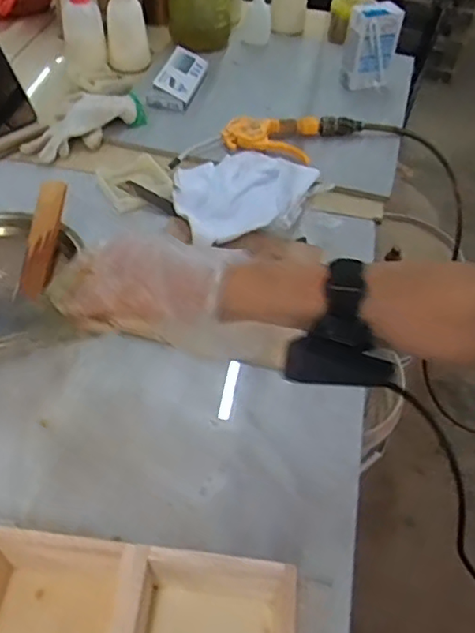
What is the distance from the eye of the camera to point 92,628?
36.8cm

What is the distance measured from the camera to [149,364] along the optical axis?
20.93 inches

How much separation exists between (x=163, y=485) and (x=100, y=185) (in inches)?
15.65

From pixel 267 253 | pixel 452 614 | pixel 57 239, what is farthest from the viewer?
pixel 452 614

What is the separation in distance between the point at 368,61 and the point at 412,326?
650mm

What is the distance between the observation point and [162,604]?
38.6 cm

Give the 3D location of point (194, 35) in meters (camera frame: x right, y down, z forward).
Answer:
(-0.072, -0.465, 0.942)

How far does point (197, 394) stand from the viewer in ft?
1.707

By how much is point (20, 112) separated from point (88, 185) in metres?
0.162

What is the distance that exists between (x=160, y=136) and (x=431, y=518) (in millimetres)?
970

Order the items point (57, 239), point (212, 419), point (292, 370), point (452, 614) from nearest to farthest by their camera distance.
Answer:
point (292, 370) → point (212, 419) → point (57, 239) → point (452, 614)

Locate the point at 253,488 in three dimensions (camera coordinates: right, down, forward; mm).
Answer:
(13, 143, 466)

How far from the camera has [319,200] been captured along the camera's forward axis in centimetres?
71.6

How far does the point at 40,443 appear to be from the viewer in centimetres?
46.9

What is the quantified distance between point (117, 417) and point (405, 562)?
900 millimetres

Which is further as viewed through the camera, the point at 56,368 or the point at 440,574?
the point at 440,574

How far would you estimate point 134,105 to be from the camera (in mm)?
793

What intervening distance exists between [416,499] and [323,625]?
0.944 meters

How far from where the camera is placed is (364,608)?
3.565 feet

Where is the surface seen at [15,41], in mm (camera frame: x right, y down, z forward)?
(-386, -478, 976)

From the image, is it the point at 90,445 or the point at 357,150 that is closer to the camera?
the point at 90,445

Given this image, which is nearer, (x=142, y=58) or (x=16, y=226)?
(x=16, y=226)

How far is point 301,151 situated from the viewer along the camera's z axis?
76.1cm
